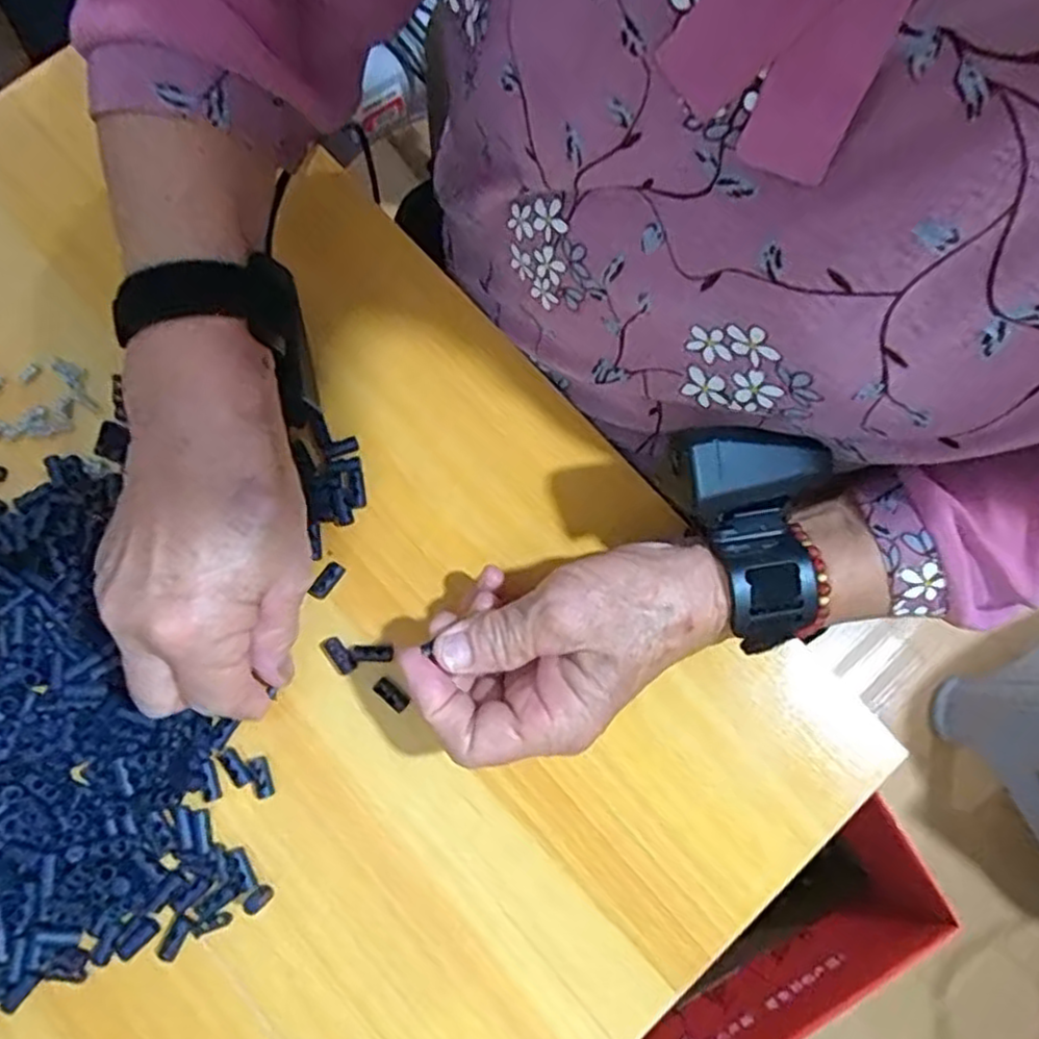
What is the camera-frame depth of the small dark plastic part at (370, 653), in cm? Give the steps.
Opposite edges: (351, 653), (394, 653)
Real size parallel to the image plane ≈ 2.1 cm
Size in the image = 394 - 351 = 43 px
Focal length ≈ 730 px
Depth = focal length * real size / size in the image = 730 * 2.1 / 43 = 35.7 cm
